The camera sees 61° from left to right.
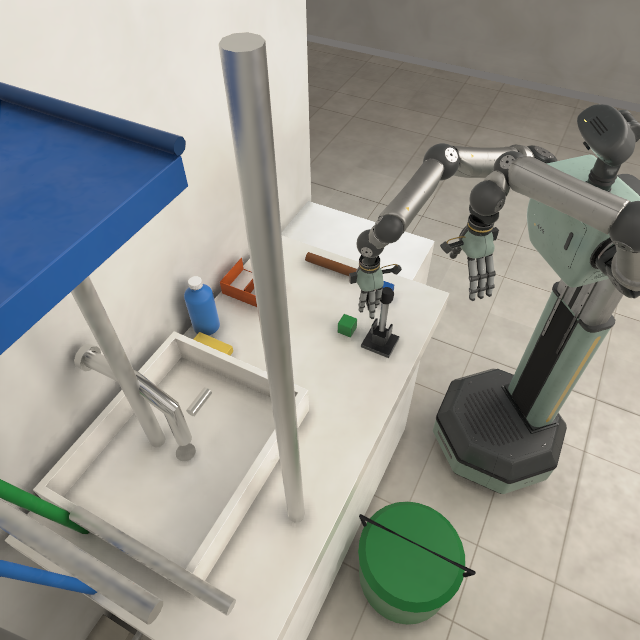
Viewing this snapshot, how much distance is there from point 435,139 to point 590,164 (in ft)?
9.57

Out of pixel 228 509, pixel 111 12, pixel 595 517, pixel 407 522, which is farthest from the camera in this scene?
pixel 595 517

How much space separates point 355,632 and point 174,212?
1.67 meters

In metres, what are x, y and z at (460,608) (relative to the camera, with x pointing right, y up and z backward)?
(0.547, -1.123, -2.107)

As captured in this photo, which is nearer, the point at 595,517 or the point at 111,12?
the point at 111,12

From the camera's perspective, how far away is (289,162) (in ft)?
6.92

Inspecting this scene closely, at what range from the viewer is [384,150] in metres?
4.16

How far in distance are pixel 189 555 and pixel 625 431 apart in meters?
2.18

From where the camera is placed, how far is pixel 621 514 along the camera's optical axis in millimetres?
2337

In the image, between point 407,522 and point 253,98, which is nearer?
point 253,98

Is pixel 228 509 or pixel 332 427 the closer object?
pixel 228 509

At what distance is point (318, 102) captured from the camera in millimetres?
4646

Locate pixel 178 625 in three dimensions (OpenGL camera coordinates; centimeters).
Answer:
(-32.7, -70.6, -125.2)

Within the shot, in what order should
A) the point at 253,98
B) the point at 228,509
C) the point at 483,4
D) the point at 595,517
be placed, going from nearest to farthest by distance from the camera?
the point at 253,98 < the point at 228,509 < the point at 595,517 < the point at 483,4

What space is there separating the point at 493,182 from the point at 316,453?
85.3cm

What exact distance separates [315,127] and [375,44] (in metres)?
1.56

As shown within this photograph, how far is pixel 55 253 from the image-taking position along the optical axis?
46.9 centimetres

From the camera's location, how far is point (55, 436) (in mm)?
1447

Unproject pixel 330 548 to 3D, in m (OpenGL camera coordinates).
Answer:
(0.034, -0.747, -1.771)

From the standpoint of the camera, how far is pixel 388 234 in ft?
4.49

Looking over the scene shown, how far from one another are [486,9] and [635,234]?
4447 mm

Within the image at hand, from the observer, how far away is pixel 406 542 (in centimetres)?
197.9

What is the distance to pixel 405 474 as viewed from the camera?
97.02 inches
